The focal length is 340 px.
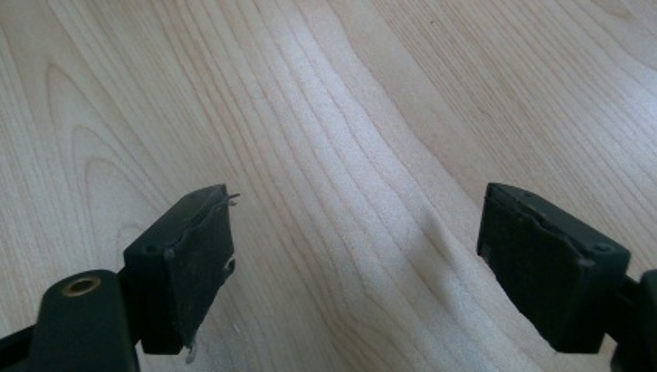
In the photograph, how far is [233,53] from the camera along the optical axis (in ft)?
0.463

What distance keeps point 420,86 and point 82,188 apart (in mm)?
139

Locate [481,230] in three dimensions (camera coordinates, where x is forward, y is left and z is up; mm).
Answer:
(93, -42, -12)

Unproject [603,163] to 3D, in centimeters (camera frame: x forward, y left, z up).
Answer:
(13.5, -11.2, 0.9)

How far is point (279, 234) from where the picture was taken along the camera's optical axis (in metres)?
0.125

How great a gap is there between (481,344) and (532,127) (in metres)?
0.088

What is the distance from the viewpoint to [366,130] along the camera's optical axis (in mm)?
136

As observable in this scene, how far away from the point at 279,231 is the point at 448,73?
0.096m

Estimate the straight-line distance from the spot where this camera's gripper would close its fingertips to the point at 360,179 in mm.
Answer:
21

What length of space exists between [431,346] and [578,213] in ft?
0.255

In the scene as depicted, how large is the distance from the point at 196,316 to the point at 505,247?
0.245ft

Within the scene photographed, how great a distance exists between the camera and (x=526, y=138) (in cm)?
13.7

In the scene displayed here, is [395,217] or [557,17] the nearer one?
[395,217]

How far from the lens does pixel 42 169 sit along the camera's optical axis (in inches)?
5.01

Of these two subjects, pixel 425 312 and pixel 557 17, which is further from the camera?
pixel 557 17

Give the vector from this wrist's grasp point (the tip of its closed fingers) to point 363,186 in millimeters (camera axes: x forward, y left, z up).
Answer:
(18, -5, 6)

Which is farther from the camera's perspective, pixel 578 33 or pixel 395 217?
pixel 578 33

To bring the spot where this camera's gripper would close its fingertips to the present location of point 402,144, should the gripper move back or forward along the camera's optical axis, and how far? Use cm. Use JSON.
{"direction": "forward", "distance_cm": 2.2}

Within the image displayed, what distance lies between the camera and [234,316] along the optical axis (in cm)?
11.8

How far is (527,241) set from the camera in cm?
7.4

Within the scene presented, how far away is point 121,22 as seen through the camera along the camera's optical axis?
0.143m

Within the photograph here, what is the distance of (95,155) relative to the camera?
0.129 metres

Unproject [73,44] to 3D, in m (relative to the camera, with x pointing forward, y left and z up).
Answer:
(0.139, 0.106, 0.059)

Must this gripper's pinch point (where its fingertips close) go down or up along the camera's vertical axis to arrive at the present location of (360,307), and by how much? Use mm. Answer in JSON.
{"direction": "down", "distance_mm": 37}

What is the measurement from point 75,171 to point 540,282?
0.507 ft
